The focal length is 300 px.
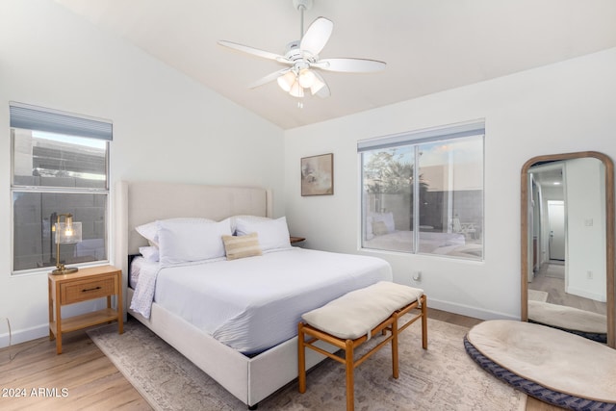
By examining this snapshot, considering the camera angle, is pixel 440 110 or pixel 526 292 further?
pixel 440 110

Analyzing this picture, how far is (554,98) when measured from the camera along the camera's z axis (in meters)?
2.55

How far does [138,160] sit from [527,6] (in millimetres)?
3619

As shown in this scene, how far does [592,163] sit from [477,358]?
1.82 meters

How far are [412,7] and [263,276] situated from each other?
2262 mm

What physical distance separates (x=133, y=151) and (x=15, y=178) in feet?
3.12

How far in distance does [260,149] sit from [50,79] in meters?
2.39

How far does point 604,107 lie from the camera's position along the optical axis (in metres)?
2.36

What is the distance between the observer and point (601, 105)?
7.80ft

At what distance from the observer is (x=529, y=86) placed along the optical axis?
8.70 ft

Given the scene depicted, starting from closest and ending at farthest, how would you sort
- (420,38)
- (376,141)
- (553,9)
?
(553,9), (420,38), (376,141)

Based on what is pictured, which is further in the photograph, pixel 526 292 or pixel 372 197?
pixel 372 197

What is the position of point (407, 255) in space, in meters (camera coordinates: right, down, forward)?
(1.16, 0.58, 3.50)

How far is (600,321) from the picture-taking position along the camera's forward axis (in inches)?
93.1

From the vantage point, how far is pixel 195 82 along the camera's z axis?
3.69 m

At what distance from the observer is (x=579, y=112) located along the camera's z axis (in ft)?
8.06

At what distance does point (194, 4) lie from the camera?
2498mm

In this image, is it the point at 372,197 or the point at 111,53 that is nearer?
the point at 111,53

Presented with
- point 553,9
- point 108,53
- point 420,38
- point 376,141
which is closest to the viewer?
point 553,9

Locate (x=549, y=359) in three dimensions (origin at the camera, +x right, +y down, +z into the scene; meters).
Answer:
(1.63, 1.04, 2.03)

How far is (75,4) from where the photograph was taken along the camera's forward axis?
267 cm

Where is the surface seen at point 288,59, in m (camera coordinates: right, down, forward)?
(-0.13, -0.99, 2.02)

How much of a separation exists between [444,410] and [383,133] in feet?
9.16
